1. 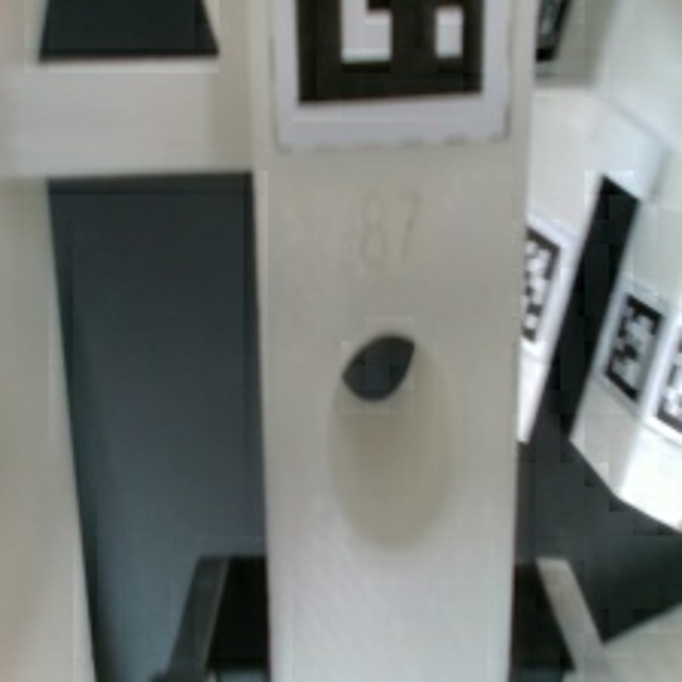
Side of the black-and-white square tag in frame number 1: right.
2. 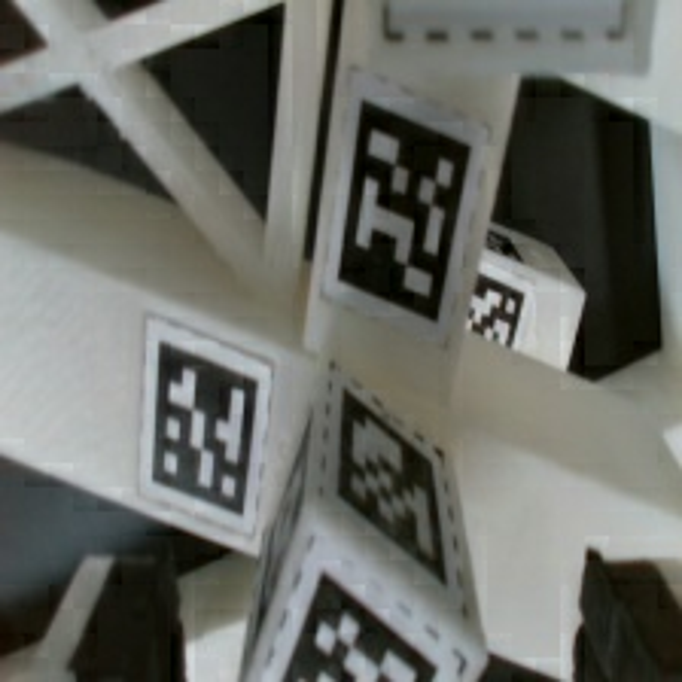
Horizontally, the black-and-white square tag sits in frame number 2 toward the left.
